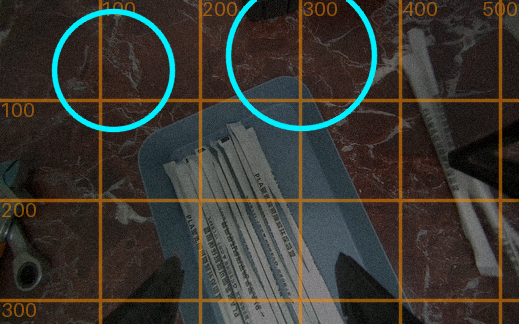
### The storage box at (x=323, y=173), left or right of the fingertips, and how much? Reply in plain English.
0.07 m to the right to line up with the storage box at (x=323, y=173).

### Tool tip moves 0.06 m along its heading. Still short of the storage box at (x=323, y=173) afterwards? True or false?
true

